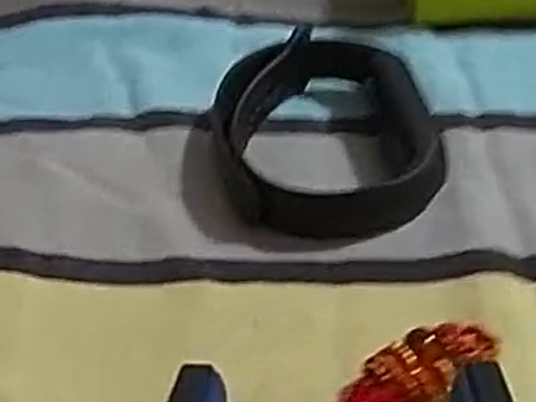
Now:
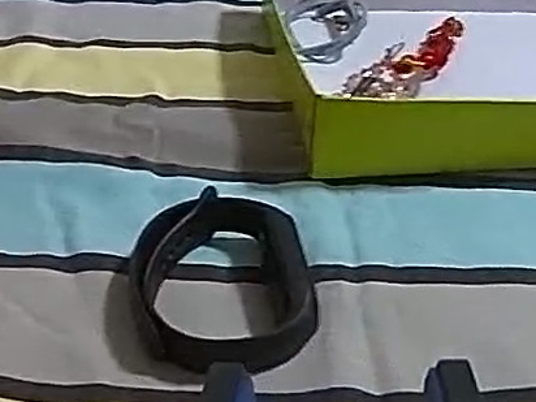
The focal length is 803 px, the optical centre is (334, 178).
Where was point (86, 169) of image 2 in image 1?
[151, 22]
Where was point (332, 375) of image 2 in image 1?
[466, 235]
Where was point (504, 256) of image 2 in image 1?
out of view
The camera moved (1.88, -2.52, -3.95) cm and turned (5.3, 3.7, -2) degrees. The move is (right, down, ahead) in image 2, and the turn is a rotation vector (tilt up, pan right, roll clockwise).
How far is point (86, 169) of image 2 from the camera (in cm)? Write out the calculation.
Match in image 1: (151, 22)
Lens distortion: too large to triangulate
Depth by eye ≈ 28.7 cm
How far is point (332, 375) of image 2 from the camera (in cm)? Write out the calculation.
Match in image 1: (466, 235)
Lens distortion: small
With the camera's turn undone = (466, 235) rotated by (-5.3, -3.7, 2) degrees = (411, 313)
Disparity in x = 411 - 332 = 79 px
Pixels from centre = 411 - 334 = 77 px
Depth = (focal length · move right - pixels from centre · move ahead) / disparity = (803 · 1.88 - 77 · (-3.95)) / 79 = (1509.64 - (-304.15)) / 79 = 1813.79 / 79 = 23.0 cm
